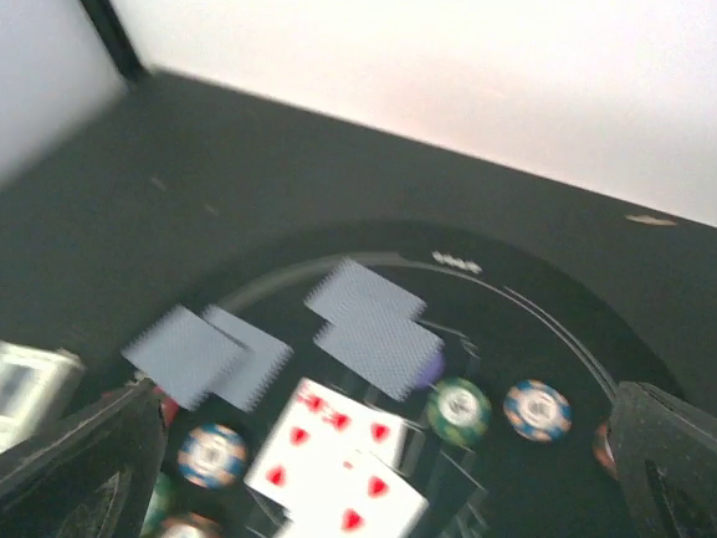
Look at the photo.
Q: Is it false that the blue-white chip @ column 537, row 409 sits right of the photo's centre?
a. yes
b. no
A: b
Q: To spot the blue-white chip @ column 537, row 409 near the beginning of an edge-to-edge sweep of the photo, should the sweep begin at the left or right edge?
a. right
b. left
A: a
